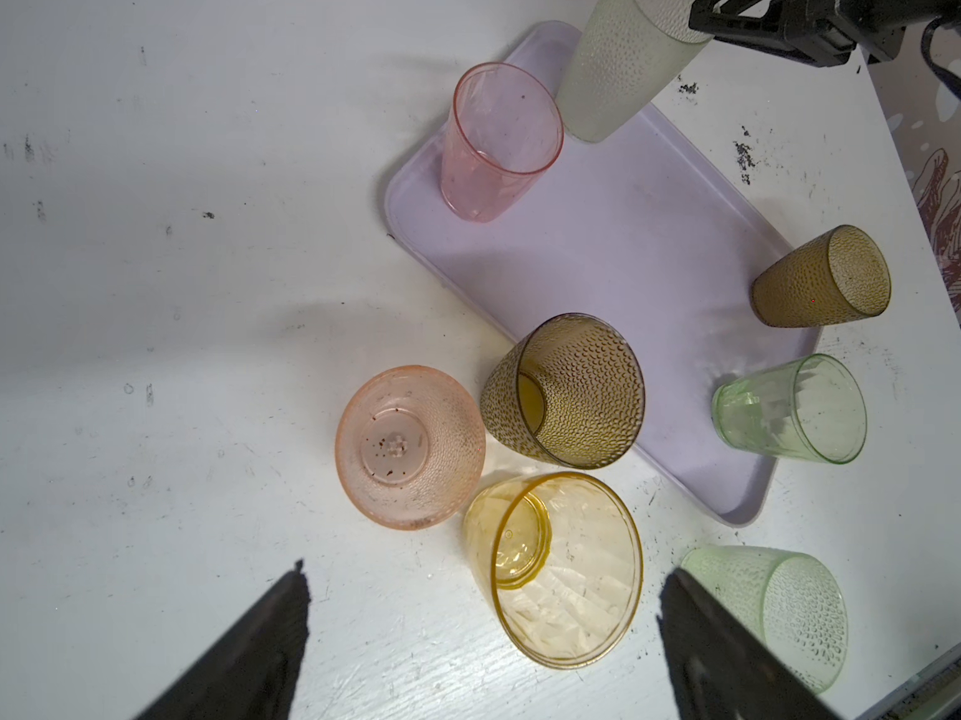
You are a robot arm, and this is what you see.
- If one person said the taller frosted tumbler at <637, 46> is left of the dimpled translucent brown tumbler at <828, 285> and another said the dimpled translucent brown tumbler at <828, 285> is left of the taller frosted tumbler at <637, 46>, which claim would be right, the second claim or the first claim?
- the first claim
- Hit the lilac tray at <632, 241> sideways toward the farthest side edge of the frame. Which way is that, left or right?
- left
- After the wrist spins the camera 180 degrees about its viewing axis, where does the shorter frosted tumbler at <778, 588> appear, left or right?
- left
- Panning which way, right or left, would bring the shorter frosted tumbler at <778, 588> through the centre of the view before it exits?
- right
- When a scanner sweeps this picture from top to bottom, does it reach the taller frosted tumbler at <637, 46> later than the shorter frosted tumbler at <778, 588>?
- no
